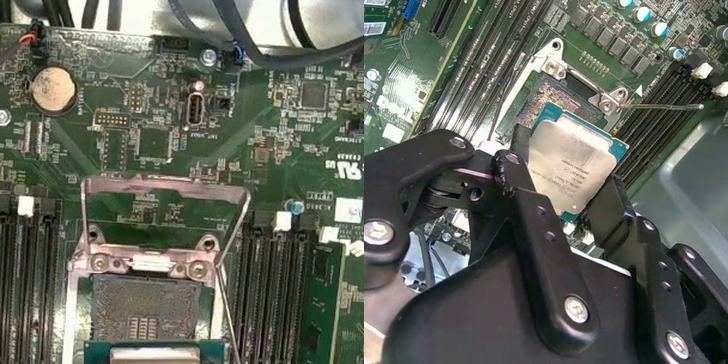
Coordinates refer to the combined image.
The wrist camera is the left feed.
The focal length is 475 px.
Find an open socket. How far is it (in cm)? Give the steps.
Position in the image: (145, 317)
Edge pixels: (92, 307), (199, 313)
Apparent span = √((199 - 92)² + (313 - 307)²) = 107 px
True span ≈ 5.2 cm
Depth = focal length × true span / apparent span = 475 × 5.2 / 107 = 23.1 cm
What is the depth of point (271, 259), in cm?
22.8
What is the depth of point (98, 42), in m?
0.23
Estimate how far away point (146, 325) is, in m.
0.23
